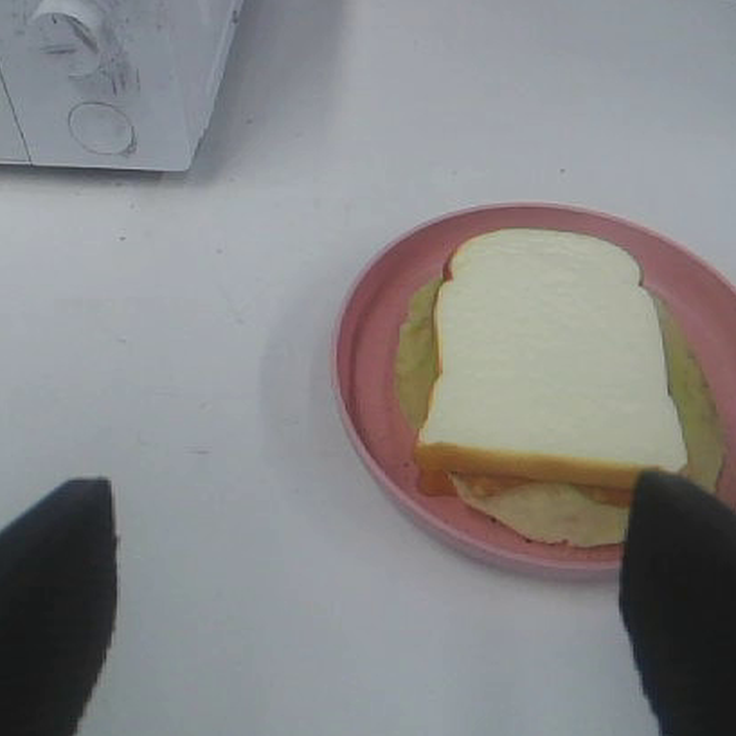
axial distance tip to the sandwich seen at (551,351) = 10.1 in.
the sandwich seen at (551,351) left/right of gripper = Right.
